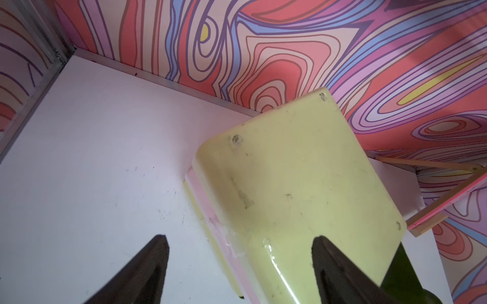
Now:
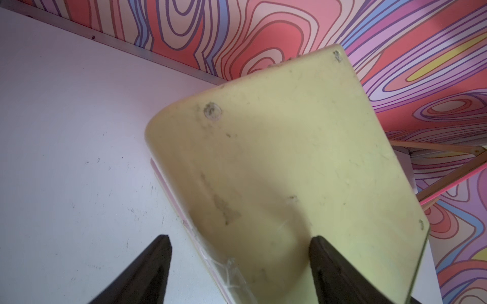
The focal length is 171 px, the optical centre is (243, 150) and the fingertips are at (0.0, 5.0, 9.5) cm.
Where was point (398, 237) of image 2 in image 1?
[376, 231]
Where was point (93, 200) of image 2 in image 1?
[130, 201]
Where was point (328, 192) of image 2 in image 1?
[315, 193]
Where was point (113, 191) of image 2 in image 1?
[145, 194]
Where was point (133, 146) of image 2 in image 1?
[162, 159]
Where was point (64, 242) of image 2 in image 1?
[107, 233]
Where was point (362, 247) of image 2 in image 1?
[343, 235]
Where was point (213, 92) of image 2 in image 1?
[238, 128]
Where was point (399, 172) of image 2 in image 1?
[377, 182]
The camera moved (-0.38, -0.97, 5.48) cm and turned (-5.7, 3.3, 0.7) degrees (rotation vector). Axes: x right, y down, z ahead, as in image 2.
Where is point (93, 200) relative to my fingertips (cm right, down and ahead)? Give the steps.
Same point in image 1: (130, 201)
Lens distortion: small
Corrected for the turn = (130, 201) rotated by (5.7, -3.3, -0.7) degrees = (119, 186)
Parallax in x = 119 − 93 = 26 px
Pixels from centre = 119 − 243 = -124 px
Depth = (focal length × move right − pixels from centre × move ahead) / parallax = (171 × (-0.38) − (-124) × 5.48) / 26 = (-64.98 − (-679.52)) / 26 = 614.54 / 26 = 23.6 cm
Right of the camera ≈ -20.9 cm
Down from the camera ≈ 6.6 cm
Offset = (right, down, depth) − fingertips = (-20.9, 6.6, 23.6) − (0.0, 5.0, 9.5) = (-20.9, 1.6, 14.1) cm
Is that point where the fingertips would close? no
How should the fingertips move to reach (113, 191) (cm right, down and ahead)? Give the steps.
Same point in image 1: (145, 194)
Lens distortion: small
Corrected for the turn = (145, 194) rotated by (5.7, -3.3, -0.7) degrees = (134, 179)
Parallax in x = 134 − 113 = 21 px
Pixels from centre = 134 − 243 = -109 px
Depth = (focal length × move right − pixels from centre × move ahead) / parallax = (171 × (-0.38) − (-109) × 5.48) / 21 = (-64.98 − (-597.32)) / 21 = 532.34 / 21 = 25.3 cm
Right of the camera ≈ -19.4 cm
Down from the camera ≈ 5.7 cm
Offset = (right, down, depth) − fingertips = (-19.4, 5.7, 25.3) − (0.0, 5.0, 9.5) = (-19.4, 0.7, 15.8) cm
Is that point where the fingertips would close? no
